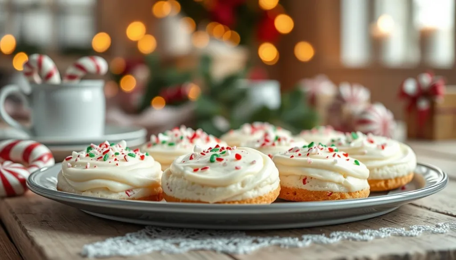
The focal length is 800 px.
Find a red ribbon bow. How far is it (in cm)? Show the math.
Position in the image: (422, 94)
Endpoints: (409, 112), (432, 74)
Size in pixels = √((432 − 409)² + (112 − 74)²) = 44 px
True size ≈ 5.0 cm
Depth = focal length × true size ÷ size in pixels = 800 × 5.0 ÷ 44 = 90.9 cm
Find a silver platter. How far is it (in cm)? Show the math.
Position in the image: (244, 214)
Endpoints: (30, 189), (441, 189)
Size in pixels = 441 − 30 = 411 px
True size ≈ 25.2 cm
Depth = focal length × true size ÷ size in pixels = 800 × 25.2 ÷ 411 = 49.1 cm
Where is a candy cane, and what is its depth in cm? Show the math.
Position in the image: (86, 68)
Endpoints: (63, 76), (106, 61)
Size in pixels = √((106 − 63)² + (76 − 61)²) = 46 px
True size ≈ 4.1 cm
Depth = focal length × true size ÷ size in pixels = 800 × 4.1 ÷ 46 = 71.3 cm
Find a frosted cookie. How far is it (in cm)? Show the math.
Position in the image: (221, 177)
Endpoints: (161, 178), (278, 176)
Size in pixels = √((278 − 161)² + (178 − 176)²) = 117 px
True size ≈ 7.4 cm
Depth = focal length × true size ÷ size in pixels = 800 × 7.4 ÷ 117 = 50.6 cm
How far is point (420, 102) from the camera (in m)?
0.890
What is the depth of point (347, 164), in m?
0.531
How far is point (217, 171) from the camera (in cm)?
50.3
